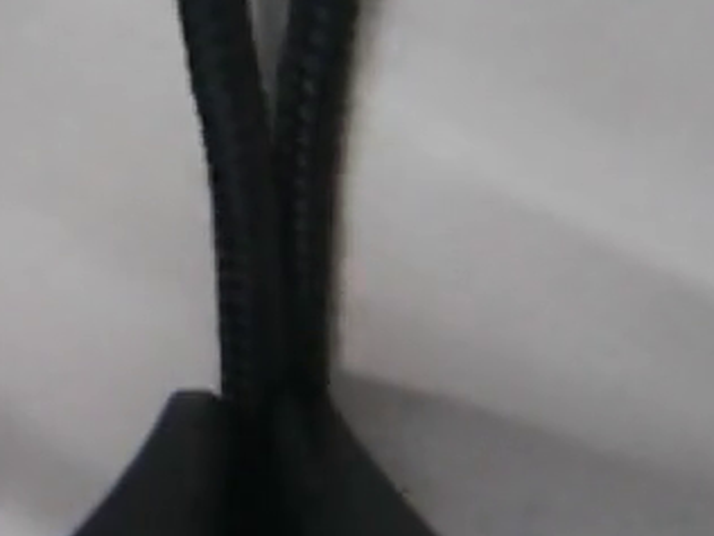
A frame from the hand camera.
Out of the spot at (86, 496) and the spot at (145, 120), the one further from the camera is the spot at (86, 496).
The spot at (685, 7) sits 10 centimeters from the camera.
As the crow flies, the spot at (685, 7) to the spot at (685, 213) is 2 centimeters.
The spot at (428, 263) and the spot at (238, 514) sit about 3 centimeters from each other.
